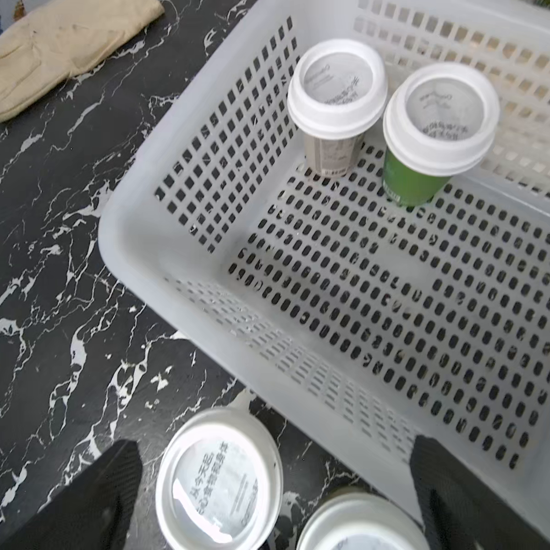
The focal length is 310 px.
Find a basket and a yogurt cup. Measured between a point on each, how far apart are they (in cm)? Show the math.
Basket: pixel (511, 319), depth ~ 23.8 cm
Yogurt cup: pixel (337, 96), depth ~ 22.5 cm
Difference across the image ~ 20.6 cm
Depth difference = 23.8 - 22.5 = 1.3 cm
Straight-line distance = sqrt(difference across the image**2 + depth difference**2) = sqrt(20.6**2 + 1.3**2) = 20.6 cm
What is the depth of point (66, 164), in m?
0.335
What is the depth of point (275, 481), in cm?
16.8
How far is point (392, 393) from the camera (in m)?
0.232
